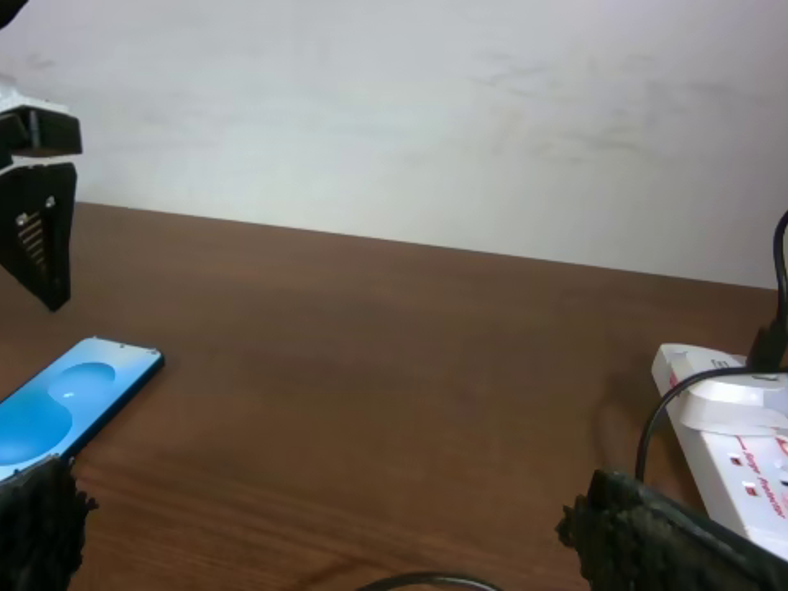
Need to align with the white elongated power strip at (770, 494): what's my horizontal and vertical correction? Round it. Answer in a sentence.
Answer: It needs 23cm right and 14cm down.
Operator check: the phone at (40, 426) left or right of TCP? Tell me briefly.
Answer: Going by the photo, left.
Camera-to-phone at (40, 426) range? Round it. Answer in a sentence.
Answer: It's 34cm away.
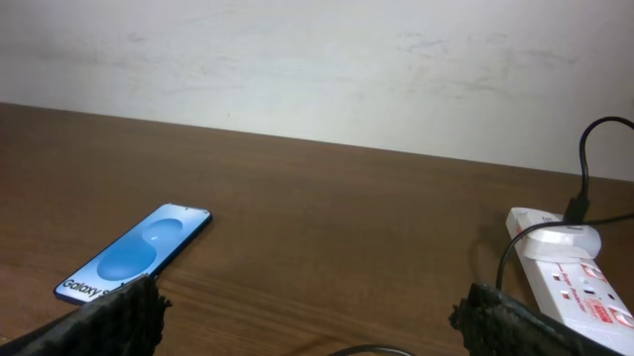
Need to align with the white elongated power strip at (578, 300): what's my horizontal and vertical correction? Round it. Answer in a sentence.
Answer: It needs 23cm right and 14cm down.
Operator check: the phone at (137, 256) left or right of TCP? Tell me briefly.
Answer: Going by the photo, left.
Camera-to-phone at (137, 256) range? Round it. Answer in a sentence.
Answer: It's 34cm away.
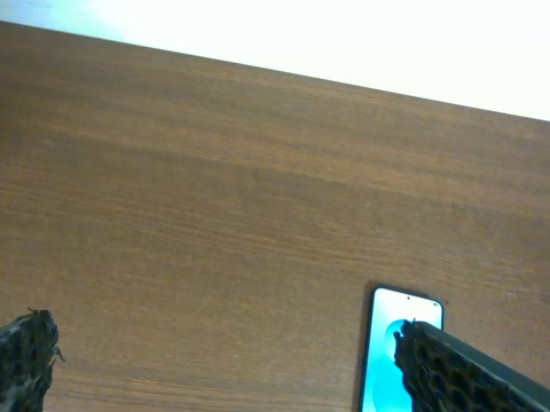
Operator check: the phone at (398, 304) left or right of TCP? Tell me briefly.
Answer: Going by the photo, right.
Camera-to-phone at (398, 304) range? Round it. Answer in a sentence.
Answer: It's 38cm away.
